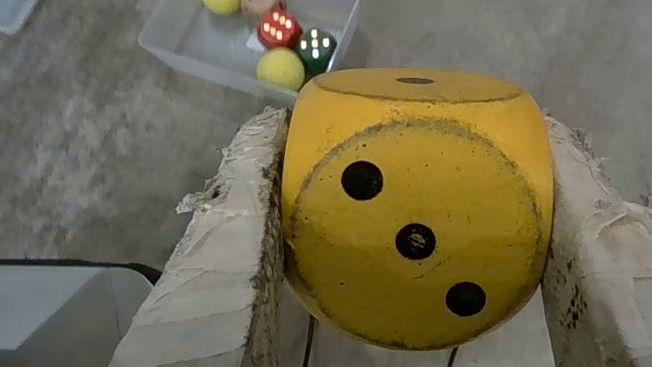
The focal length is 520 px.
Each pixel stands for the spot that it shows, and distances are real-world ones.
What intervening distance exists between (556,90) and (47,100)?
2.420 ft

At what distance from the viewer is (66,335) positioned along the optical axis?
1.471 ft

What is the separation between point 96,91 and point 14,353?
444 millimetres

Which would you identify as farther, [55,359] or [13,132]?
[13,132]

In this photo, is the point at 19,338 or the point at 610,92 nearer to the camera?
the point at 19,338

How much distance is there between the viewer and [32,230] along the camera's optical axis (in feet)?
2.446

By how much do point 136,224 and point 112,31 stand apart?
30.8cm

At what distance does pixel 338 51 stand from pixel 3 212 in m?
0.516

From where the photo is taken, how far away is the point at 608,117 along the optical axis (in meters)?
0.687

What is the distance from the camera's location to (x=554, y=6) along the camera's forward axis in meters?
0.737

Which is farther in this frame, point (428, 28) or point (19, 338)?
point (428, 28)

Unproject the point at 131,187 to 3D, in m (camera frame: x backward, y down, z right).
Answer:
(-0.744, 0.004, -0.269)

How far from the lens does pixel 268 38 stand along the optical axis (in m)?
0.720

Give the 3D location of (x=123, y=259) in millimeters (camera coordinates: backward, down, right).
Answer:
(-720, 100, -269)

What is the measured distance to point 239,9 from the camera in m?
0.792

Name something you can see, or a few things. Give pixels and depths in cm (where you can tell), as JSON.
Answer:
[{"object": "yellow die", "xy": [416, 213]}, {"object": "box", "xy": [165, 38], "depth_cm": 77.2}]

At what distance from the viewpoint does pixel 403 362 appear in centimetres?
64.6

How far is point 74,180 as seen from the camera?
0.757m
